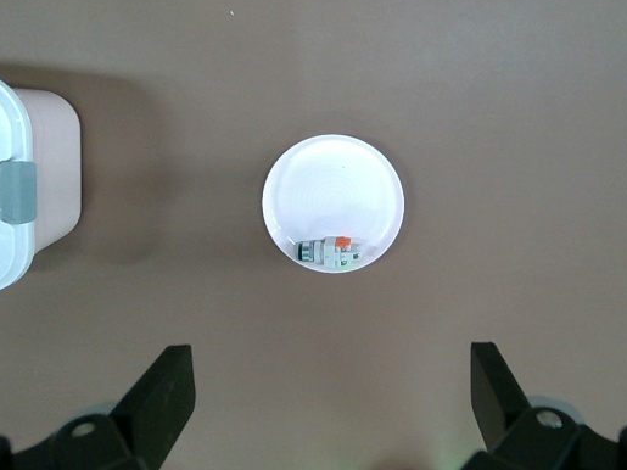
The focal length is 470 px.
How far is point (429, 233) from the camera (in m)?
0.634
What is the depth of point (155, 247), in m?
0.649
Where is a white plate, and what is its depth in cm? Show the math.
Pixel: (331, 186)
Opposite edges: (262, 203), (403, 203)
Span in the image = 403 - 262 = 141 px
Physical span ≈ 18.4 cm
Distance = focal length · physical span / span in the image = 470 · 18.4 / 141 = 61.3 cm
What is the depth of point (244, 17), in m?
0.591
